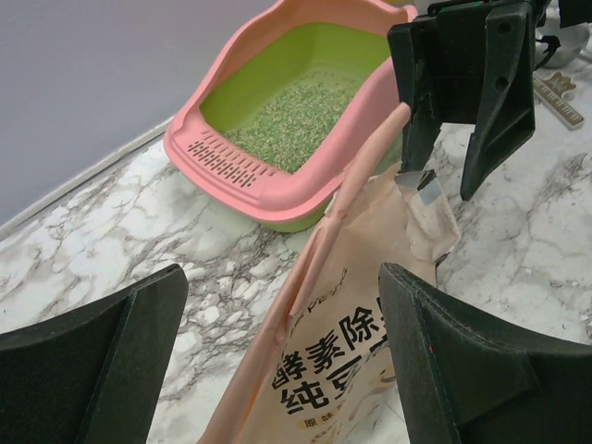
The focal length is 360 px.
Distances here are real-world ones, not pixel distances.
Straight-line distance, the spot at (237, 308) to the spot at (159, 228): 0.19 m.
Straight-line distance, the spot at (66, 318) to the spot at (515, 393): 0.10 m.
Straight-line distance, the spot at (141, 367) to the spot at (343, 81): 0.61 m.
From the viewpoint of this photo, the spot at (159, 228) is 0.54 m away.
